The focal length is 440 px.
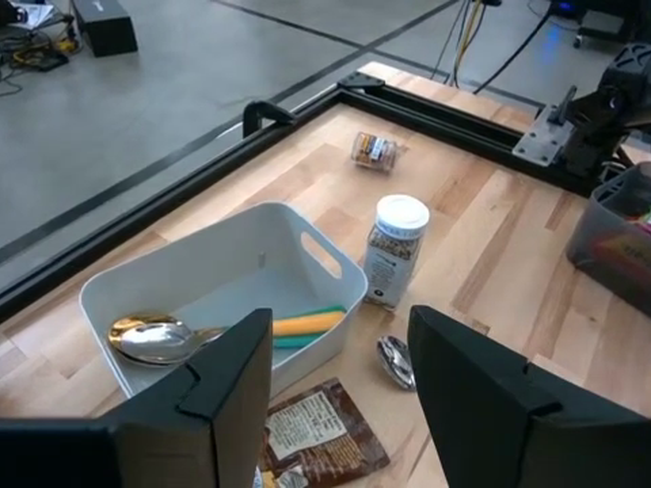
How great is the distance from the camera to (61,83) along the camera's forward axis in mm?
2457

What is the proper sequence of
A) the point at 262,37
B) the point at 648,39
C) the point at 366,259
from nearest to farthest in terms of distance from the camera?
the point at 366,259 → the point at 648,39 → the point at 262,37

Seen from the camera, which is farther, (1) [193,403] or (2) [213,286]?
(2) [213,286]

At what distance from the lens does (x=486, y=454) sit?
0.236 ft

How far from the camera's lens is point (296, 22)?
11.085 ft

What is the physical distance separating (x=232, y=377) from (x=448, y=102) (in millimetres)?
747

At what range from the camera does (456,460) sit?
8.2 centimetres

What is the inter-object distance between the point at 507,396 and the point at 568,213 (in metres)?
0.574

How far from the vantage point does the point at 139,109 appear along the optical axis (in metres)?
2.316

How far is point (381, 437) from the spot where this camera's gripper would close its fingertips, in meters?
0.271

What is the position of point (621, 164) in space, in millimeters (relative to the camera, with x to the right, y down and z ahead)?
(397, -107, 608)

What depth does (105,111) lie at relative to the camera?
89.25 inches

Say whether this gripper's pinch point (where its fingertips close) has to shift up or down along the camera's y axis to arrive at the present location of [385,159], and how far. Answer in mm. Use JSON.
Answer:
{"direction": "up", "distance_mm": 130}

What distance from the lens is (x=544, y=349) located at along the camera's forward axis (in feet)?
1.364

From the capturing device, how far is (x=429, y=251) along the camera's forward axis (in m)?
0.496

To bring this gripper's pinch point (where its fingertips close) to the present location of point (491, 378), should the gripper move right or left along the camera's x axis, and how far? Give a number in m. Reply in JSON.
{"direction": "right", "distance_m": 0.022}

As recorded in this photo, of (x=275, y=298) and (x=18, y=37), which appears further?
(x=18, y=37)

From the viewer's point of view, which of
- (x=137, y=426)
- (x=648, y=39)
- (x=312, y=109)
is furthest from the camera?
(x=312, y=109)

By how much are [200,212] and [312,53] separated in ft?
9.091

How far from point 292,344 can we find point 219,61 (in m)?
2.806

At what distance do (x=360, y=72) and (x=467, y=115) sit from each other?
7.96 inches

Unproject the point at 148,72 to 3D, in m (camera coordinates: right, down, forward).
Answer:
(-1.080, -1.046, 2.619)

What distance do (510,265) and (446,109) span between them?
1.031 ft

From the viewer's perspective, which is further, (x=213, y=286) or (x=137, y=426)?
(x=213, y=286)

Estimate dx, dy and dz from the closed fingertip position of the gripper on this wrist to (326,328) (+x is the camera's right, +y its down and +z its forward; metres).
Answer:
(-0.004, 0.052, 0.262)

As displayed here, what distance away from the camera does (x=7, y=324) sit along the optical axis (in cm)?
38.4

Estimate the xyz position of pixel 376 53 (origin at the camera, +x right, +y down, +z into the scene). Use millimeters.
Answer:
(346, -1313, 3052)
